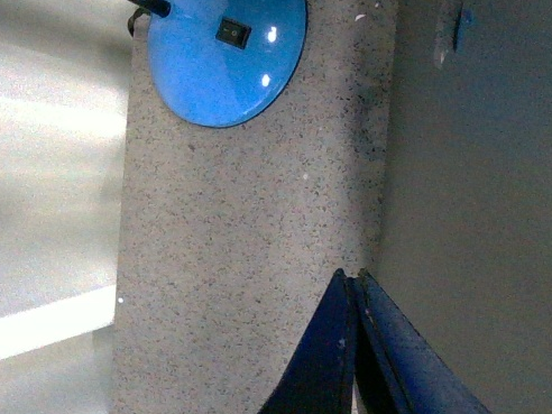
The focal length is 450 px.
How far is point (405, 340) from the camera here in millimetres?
75

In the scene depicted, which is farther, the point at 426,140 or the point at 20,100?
the point at 20,100

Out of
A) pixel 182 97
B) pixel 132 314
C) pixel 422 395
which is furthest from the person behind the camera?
pixel 132 314

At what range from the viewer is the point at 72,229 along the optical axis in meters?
0.38

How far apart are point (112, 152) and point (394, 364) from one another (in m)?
0.37

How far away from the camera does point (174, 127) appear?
36.1 cm

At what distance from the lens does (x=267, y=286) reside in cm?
31.7

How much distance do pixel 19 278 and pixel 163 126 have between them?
15.3 centimetres

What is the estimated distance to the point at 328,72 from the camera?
28.8 centimetres

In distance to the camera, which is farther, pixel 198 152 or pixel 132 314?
pixel 132 314

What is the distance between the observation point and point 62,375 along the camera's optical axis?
0.39 metres

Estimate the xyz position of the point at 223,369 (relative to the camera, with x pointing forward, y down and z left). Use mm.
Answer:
(340, 121, 38)

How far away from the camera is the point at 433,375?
0.222ft

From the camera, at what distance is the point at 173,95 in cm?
33.9

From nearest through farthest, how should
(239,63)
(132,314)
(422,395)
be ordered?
(422,395) < (239,63) < (132,314)

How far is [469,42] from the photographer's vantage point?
234mm

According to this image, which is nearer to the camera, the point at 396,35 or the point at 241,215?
the point at 396,35

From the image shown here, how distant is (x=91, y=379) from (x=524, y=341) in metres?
0.36

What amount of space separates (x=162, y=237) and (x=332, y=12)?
0.706 feet

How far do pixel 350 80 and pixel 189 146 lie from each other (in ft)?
0.46

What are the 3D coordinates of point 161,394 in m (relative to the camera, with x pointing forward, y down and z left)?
(0.375, 0.152, 0.093)

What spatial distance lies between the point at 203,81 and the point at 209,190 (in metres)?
0.08

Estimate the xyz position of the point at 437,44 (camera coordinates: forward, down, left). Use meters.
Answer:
(0.243, -0.092, -0.091)
